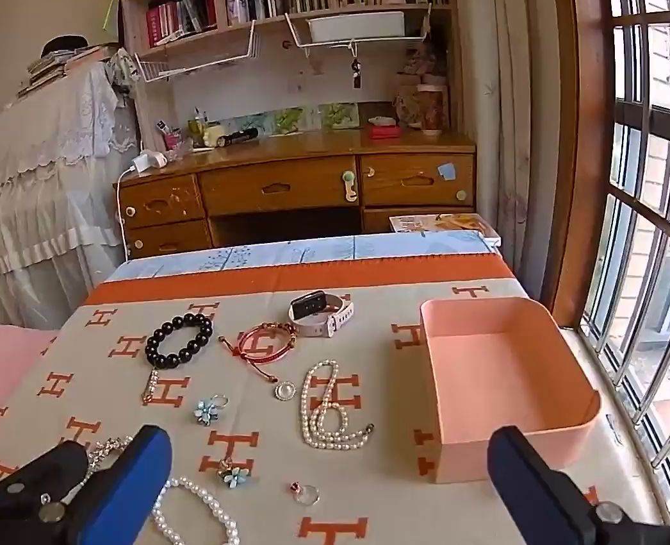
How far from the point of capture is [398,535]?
21.3cm

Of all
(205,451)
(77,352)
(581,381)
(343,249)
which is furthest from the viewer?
(343,249)

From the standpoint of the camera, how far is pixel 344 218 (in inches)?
47.37

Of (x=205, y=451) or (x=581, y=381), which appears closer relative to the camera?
(x=581, y=381)

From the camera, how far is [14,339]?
71.7 centimetres

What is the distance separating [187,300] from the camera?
1.731ft

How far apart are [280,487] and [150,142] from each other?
59.27 inches

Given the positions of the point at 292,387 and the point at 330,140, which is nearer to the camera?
the point at 292,387

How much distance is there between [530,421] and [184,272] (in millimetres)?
543

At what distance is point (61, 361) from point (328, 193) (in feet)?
2.871

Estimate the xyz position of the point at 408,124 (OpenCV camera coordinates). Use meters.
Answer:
(0.273, -0.559, 1.386)

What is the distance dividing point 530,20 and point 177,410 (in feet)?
3.687

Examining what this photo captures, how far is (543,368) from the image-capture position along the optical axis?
32.4cm

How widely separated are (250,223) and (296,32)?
0.694 m

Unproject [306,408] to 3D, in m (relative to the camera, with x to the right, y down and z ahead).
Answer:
(-0.025, 0.119, 0.330)

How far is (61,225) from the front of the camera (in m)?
1.169

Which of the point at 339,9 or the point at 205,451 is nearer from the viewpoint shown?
the point at 205,451

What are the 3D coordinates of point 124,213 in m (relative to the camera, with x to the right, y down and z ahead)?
(-0.732, -0.224, 1.225)

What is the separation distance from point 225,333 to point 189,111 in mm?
1468

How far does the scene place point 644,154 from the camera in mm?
573

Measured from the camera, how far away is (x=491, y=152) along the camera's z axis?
1.011 meters

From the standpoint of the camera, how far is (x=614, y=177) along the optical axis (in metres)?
0.713

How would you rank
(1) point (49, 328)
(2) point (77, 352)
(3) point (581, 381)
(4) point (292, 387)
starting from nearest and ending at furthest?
(3) point (581, 381) < (4) point (292, 387) < (2) point (77, 352) < (1) point (49, 328)
